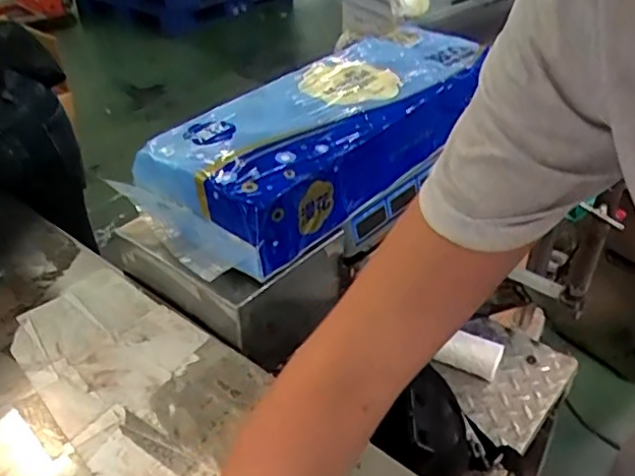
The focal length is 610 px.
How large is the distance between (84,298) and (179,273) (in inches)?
5.56

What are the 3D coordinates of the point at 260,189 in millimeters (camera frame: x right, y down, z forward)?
(-62, -52, 656)

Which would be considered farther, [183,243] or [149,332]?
[149,332]

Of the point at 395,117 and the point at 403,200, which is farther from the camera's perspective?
the point at 403,200

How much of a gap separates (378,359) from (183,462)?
33.4 centimetres

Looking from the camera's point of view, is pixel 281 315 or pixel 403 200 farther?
pixel 403 200

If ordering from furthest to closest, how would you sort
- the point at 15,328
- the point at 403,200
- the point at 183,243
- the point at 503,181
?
1. the point at 403,200
2. the point at 15,328
3. the point at 183,243
4. the point at 503,181

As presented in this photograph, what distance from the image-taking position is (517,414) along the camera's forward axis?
1.001 metres

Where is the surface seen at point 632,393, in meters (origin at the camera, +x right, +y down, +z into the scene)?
(0.785, 0.387, 1.527)

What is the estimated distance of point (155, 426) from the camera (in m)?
0.638

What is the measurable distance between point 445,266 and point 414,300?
0.092 ft

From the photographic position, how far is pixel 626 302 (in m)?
1.540

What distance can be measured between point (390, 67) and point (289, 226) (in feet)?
1.230

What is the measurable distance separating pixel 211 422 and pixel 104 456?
10.8 centimetres

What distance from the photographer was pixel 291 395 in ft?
1.179

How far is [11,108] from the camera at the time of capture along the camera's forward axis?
0.893m

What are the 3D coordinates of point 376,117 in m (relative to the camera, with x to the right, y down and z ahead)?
(0.076, -0.157, 0.795)

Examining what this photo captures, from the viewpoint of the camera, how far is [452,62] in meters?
0.944

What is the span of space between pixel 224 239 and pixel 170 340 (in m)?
0.153

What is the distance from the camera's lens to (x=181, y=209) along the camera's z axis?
72.5 centimetres

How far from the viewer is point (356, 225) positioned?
2.785 feet

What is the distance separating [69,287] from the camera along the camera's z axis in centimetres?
79.3

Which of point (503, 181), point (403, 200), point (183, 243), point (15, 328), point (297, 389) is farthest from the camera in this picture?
point (403, 200)
